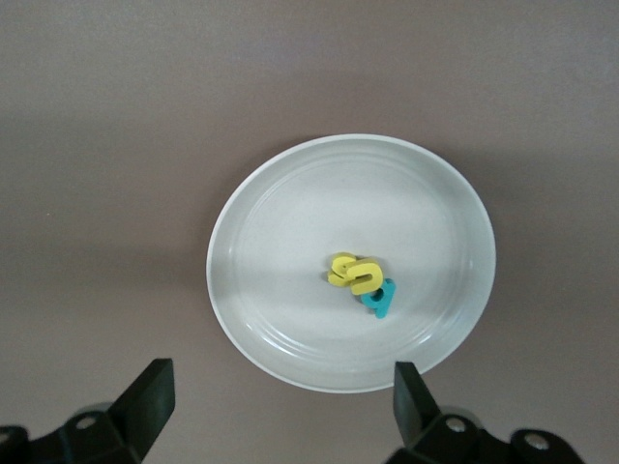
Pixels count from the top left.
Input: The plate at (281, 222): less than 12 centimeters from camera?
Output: No.
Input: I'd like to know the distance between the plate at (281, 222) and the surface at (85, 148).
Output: 143 millimeters.
